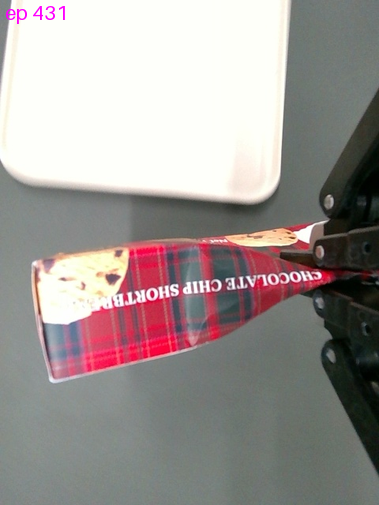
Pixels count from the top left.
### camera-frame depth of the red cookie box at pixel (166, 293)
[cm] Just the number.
11.1

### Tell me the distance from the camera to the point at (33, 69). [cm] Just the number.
27.4

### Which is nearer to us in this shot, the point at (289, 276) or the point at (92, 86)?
point at (289, 276)

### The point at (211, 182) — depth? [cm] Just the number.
29.4

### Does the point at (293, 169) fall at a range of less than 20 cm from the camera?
nope

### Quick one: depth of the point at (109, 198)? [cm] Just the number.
27.8

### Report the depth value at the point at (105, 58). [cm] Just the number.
28.6

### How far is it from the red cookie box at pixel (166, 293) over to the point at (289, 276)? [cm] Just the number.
4.9

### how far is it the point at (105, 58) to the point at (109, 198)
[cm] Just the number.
13.5

